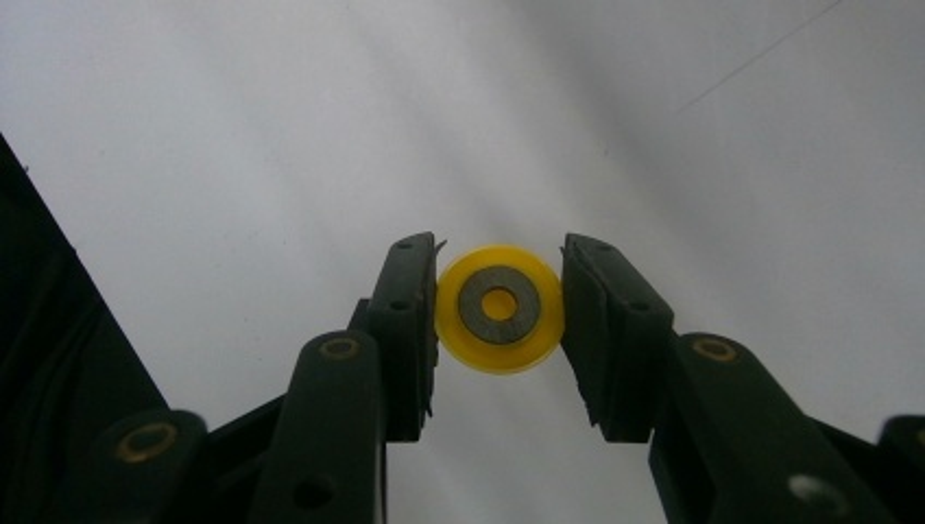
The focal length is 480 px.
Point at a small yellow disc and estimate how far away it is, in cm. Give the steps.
Location: (498, 315)
Edge pixels: (499, 245), (499, 372)
Size in the image = 372 - 245 = 127 px
Physical size ~ 2.6 cm
Distance = focal length * physical size / size in the image = 480 * 2.6 / 127 = 9.8 cm
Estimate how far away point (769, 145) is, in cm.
16.3
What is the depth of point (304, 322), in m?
0.170
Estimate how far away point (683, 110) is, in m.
0.166
